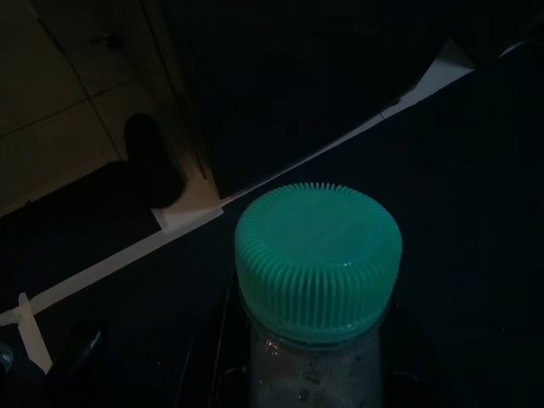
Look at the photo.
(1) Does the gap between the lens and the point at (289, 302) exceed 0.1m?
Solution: No
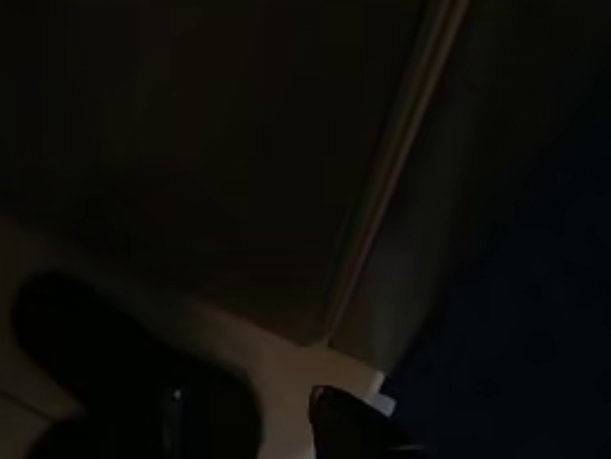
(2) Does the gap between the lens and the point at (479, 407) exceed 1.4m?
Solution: No
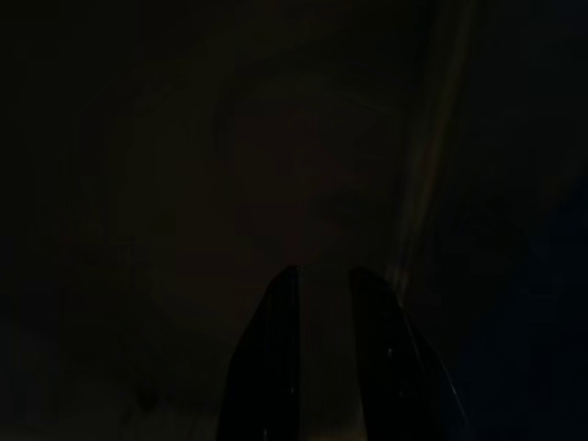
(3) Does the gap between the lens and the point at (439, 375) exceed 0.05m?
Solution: Yes
